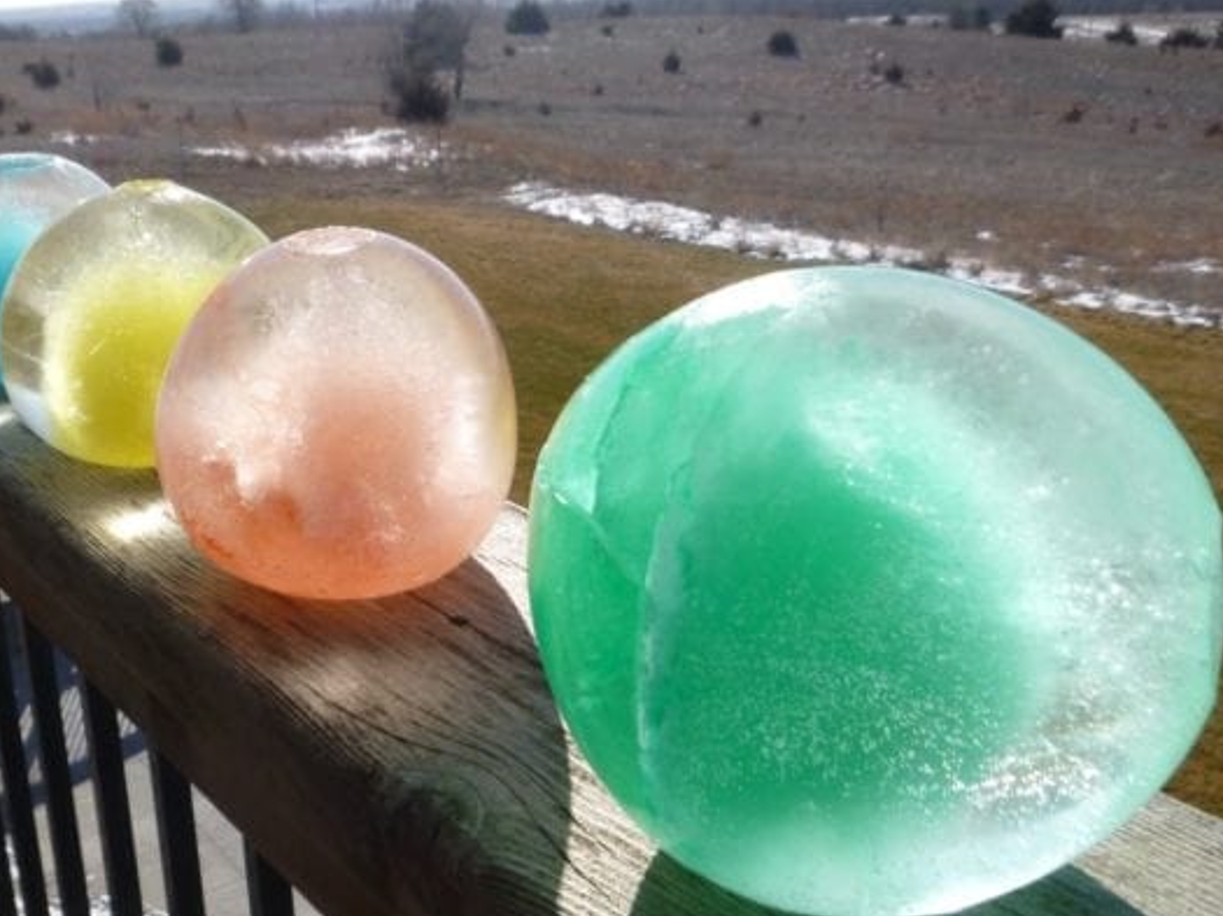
Depth-wise, which is further back, the yellow ice ball at (112, 313) or the orange ice ball at (336, 418)? Answer in a sentence. -> Of the yellow ice ball at (112, 313) and the orange ice ball at (336, 418), the one sitting further away is the yellow ice ball.
Could you estimate how much farther point (89, 383) is from the camera than point (306, 292) in millimeters? Answer in a sentence. -> The depth gap between point (306, 292) and the farther point (89, 383) is 121 millimetres.
Estimate how far from the lens point (986, 374) is. Use millimeters. Answer in a sentence. -> From where the picture was taken, point (986, 374) is about 590 millimetres away.
Work out how far point (900, 565) is from the camera's viewpoint. Use millimeters. Answer in a sentence. -> From the look of it, point (900, 565) is 573 millimetres from the camera.
Could you tell me how far apart the orange ice ball at (336, 418) and the yellow ice ball at (112, 313) really are in millimeters? Answer in a sentence. -> Taking depth into account, the orange ice ball at (336, 418) and the yellow ice ball at (112, 313) are 172 millimetres apart.
How far from point (306, 292) is point (89, 383) in millimeters? Answer in a sentence. -> Taking depth into account, point (89, 383) and point (306, 292) are 163 millimetres apart.
Judging from the image, how far is point (900, 565) from point (986, 374) in millimeters? Answer in a sentence. -> In the real scene, point (900, 565) and point (986, 374) are separated by 65 millimetres, point to point.
